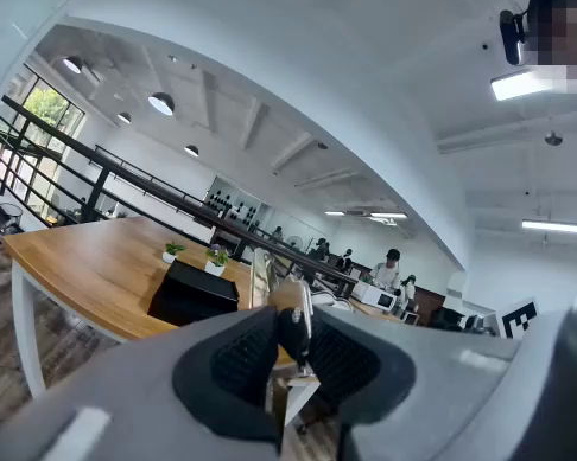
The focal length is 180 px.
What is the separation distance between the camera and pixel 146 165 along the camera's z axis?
186.22 inches

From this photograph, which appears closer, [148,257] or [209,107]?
[148,257]

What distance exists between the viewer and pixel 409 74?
1484 millimetres

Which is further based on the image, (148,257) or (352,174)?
(352,174)

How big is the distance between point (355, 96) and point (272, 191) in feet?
15.75

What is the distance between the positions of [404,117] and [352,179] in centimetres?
276.0

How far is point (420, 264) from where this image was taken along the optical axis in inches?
162.18

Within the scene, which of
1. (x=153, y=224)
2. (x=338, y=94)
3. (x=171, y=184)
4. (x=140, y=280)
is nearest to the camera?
(x=140, y=280)

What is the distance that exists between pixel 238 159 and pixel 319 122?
16.489 feet

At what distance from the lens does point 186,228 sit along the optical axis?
5243 mm

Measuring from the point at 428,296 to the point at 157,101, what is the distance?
7.03 meters

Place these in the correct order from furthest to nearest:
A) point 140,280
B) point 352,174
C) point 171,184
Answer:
1. point 171,184
2. point 352,174
3. point 140,280

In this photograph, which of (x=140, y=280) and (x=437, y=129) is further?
(x=437, y=129)

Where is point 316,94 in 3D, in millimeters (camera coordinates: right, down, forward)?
(275, -1319, 1452)

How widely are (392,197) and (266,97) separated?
1.83m

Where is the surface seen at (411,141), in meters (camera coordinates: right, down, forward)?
(1.654, -1.170, 1.961)

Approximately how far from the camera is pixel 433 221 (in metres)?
2.23

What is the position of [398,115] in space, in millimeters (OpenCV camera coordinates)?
(1442, -1481, 1857)

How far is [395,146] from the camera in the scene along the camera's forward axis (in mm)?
1855

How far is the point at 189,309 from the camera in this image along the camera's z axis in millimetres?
429

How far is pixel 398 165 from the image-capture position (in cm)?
187.9

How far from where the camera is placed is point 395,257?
234.2 cm

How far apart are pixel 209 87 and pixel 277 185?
3752mm
